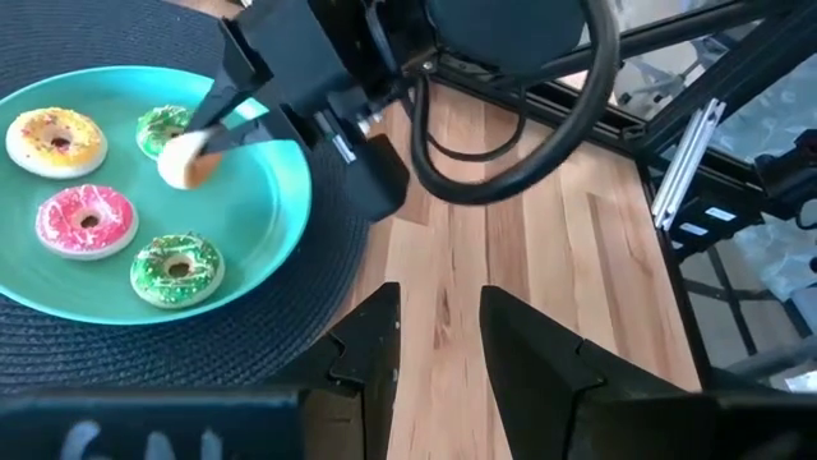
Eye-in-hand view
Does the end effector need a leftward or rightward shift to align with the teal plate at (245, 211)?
Left.

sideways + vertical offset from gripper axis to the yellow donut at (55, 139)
Left 9.6 in and up 0.8 in.

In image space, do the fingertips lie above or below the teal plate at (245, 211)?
Below.

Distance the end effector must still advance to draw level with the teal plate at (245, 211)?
7.6 in.

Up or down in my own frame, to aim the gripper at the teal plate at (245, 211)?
Down.

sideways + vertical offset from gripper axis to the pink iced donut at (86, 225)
Left 8.2 in and down 1.0 in.

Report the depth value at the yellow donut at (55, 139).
10.6 in.

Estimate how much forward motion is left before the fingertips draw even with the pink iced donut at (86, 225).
5.4 in.

